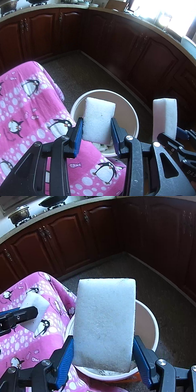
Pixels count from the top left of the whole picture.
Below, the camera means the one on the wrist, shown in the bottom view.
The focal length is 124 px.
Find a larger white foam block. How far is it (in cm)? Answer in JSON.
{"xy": [104, 323], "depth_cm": 10.4}
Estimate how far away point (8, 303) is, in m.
0.362
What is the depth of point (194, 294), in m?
0.731
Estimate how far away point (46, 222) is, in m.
0.852
